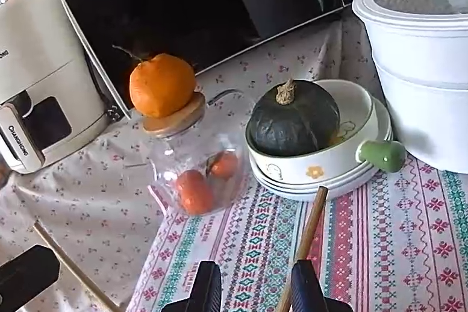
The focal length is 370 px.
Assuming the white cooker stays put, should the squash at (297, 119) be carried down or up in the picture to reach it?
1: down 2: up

2

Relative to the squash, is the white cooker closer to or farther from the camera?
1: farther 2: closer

2

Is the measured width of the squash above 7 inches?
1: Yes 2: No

2

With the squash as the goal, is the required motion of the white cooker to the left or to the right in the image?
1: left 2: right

1

